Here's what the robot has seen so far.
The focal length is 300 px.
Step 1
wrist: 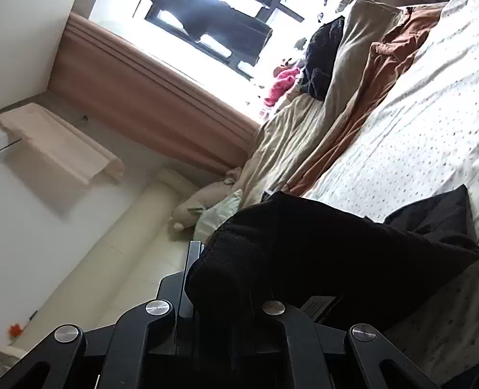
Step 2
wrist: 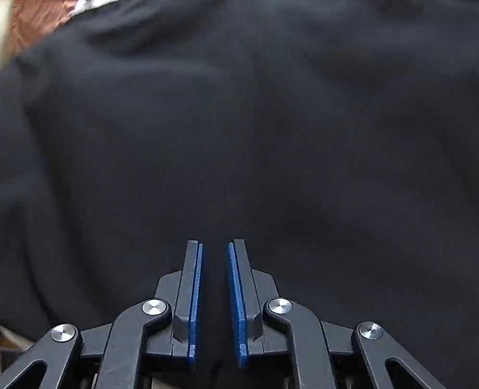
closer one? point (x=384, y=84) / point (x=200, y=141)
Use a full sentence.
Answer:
The nearer to the camera, of point (x=384, y=84) and point (x=200, y=141), is point (x=384, y=84).
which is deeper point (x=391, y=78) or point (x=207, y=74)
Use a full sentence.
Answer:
Of the pair point (x=391, y=78) and point (x=207, y=74), the one farther out is point (x=207, y=74).
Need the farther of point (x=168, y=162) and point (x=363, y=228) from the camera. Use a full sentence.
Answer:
Checking point (x=168, y=162) against point (x=363, y=228), the farther from the camera turns out to be point (x=168, y=162).
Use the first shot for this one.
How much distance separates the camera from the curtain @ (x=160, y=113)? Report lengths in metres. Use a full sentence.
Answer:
The z-distance from the camera to the curtain @ (x=160, y=113) is 1.96 m.
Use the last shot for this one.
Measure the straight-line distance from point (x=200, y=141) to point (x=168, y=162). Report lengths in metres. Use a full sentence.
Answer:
Measured in 3D, the distance from point (x=200, y=141) to point (x=168, y=162) is 0.02 m.
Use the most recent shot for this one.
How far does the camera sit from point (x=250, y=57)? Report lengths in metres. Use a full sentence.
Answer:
The camera depth at point (x=250, y=57) is 0.15 m.
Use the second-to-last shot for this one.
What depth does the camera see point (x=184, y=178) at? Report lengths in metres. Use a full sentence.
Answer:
In camera coordinates, point (x=184, y=178) has a depth of 2.19 m.
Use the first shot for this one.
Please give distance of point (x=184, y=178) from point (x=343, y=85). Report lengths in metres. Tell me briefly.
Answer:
Straight-line distance, point (x=184, y=178) to point (x=343, y=85): 1.40 m.
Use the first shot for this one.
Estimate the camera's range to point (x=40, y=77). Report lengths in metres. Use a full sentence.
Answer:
The distance from the camera to point (x=40, y=77) comes out to 1.79 m.
